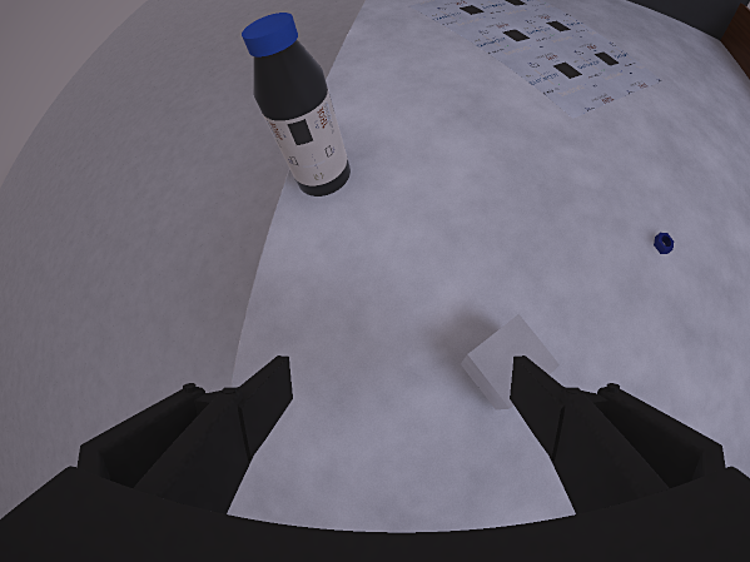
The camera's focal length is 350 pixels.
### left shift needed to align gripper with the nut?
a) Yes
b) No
b) No

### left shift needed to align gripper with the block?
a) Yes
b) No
b) No

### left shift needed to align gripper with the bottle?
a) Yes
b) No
a) Yes

